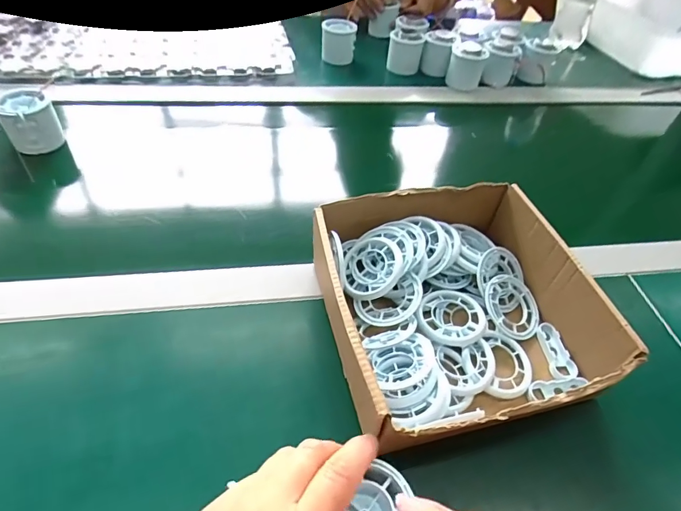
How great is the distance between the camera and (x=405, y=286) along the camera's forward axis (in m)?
0.36

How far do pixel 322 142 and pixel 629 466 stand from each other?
3.257 feet

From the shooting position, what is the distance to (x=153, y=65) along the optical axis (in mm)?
616

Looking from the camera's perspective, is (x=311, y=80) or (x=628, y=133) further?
(x=628, y=133)

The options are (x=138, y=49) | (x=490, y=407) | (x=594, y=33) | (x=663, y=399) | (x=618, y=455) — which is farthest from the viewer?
(x=594, y=33)

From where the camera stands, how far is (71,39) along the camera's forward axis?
64.3 centimetres

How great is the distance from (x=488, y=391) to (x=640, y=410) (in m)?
0.17

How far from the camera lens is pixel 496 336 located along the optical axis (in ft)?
1.20

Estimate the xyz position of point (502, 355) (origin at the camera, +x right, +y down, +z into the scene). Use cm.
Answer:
(13.5, 8.4, 36.2)

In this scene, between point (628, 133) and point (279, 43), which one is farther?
point (628, 133)

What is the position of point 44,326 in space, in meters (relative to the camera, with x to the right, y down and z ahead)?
(-0.243, 0.058, 0.356)

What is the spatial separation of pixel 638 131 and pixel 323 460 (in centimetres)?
92.1

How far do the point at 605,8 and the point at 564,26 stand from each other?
69 mm

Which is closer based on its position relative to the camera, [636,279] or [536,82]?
[636,279]

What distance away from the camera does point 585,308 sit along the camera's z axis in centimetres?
33.8

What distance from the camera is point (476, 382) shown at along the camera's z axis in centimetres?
33.5

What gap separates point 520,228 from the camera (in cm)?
39.8

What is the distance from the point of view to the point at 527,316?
0.39 m

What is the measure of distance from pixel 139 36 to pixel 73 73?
126 mm

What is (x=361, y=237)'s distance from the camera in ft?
1.29

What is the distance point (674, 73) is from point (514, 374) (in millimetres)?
775

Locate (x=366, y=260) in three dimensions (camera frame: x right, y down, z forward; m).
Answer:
(0.023, 0.004, 0.383)

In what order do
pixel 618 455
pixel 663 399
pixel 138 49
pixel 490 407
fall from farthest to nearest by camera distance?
pixel 138 49
pixel 618 455
pixel 663 399
pixel 490 407
